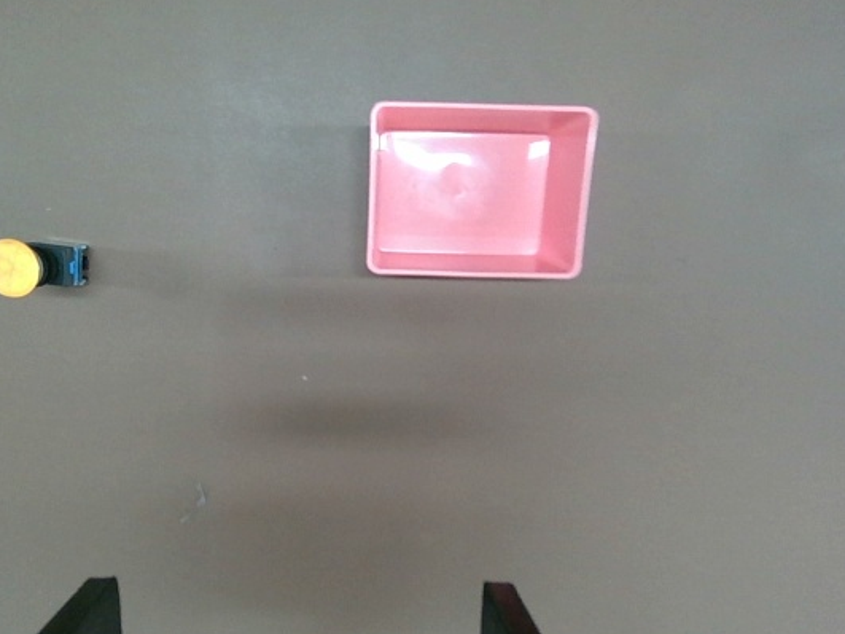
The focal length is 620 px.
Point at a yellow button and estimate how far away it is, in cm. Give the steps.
Pixel: (13, 268)
Edges: (12, 239), (12, 297)
Span in the image = 297 − 239 = 58 px
Physical span ≈ 3.8 cm
Depth = focal length × physical span / span in the image = 620 × 3.8 / 58 = 40.6 cm
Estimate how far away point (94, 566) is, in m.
0.557
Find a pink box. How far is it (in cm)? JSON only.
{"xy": [476, 187], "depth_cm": 46.9}
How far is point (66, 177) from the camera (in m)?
0.469
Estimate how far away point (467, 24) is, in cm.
44.2
